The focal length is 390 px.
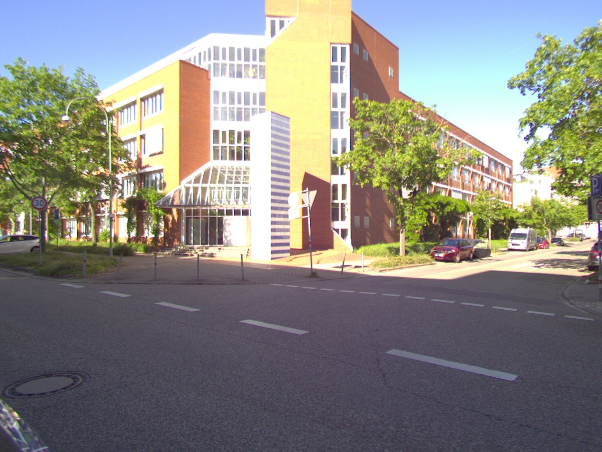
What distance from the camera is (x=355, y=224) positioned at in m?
31.6

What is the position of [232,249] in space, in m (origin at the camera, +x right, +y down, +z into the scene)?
(-5.23, 1.70, 29.97)

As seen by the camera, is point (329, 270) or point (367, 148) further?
point (367, 148)

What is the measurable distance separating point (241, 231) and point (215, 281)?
655 inches

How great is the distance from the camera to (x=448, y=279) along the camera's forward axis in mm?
14611

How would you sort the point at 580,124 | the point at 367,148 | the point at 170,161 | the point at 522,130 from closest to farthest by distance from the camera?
the point at 580,124, the point at 522,130, the point at 367,148, the point at 170,161

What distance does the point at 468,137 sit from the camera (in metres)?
19.8

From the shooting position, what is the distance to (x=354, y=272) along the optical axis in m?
17.6

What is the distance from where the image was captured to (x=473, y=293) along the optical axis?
1069 cm

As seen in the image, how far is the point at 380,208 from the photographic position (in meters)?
34.8

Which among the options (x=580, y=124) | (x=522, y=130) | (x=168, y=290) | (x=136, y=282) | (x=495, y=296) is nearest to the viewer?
(x=495, y=296)

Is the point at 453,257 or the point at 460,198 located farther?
the point at 460,198

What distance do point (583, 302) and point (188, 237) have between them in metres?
27.7

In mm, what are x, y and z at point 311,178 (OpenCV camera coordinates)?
(755, -3403, 28268)

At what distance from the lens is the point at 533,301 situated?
9.61 meters

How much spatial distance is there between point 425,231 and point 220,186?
20983mm

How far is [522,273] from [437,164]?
6213 millimetres

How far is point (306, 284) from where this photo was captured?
13.6 metres

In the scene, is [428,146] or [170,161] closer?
[428,146]

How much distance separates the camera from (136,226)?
1410 inches

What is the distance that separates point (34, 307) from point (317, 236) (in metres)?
20.9

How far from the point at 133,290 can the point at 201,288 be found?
1.88m

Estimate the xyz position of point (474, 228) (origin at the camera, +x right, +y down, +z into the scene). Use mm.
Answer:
(24892, 316, 54637)
